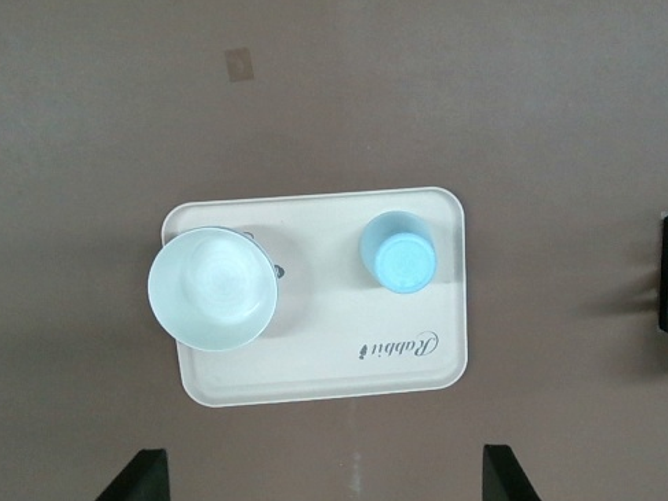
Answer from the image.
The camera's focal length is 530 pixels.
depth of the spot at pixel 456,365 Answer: 57.7 cm.
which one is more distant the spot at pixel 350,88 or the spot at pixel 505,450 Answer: The spot at pixel 350,88.
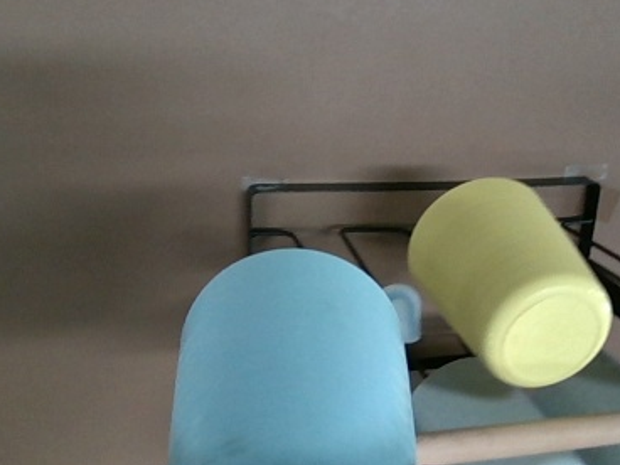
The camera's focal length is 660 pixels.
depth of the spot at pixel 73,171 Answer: 36.6 cm.
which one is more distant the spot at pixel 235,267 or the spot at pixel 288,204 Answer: The spot at pixel 288,204.
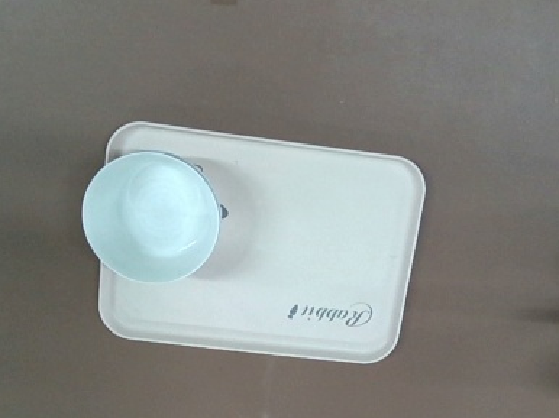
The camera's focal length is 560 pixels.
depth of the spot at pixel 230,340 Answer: 58.4 cm.
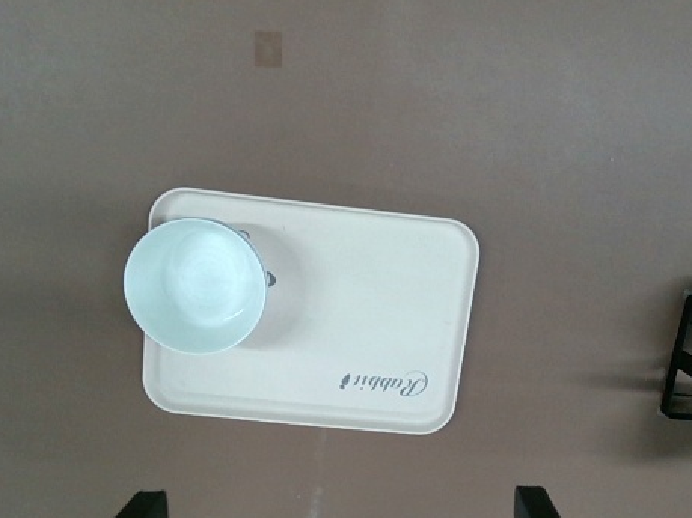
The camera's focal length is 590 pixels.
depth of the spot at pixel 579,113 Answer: 53.4 cm.
